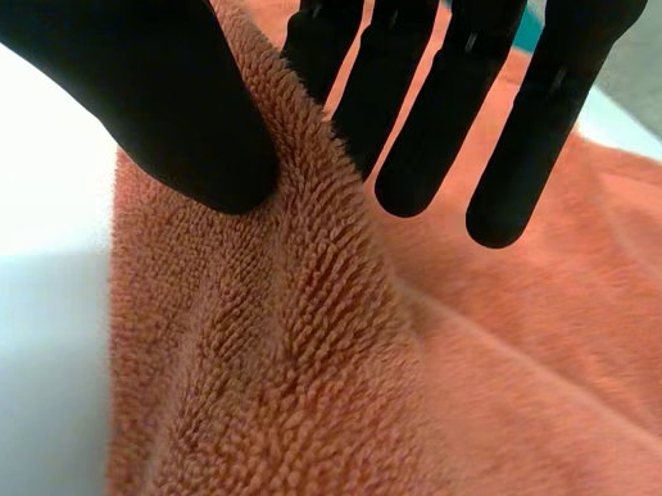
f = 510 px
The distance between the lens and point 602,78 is 61.0 centimetres.
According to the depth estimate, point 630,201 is 31.6 centimetres from the camera.
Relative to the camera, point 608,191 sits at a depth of 31.4 centimetres.
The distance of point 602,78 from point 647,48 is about 5.7 centimetres.
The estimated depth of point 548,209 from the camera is 28.0 centimetres.
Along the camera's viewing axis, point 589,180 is 30.5 centimetres out.
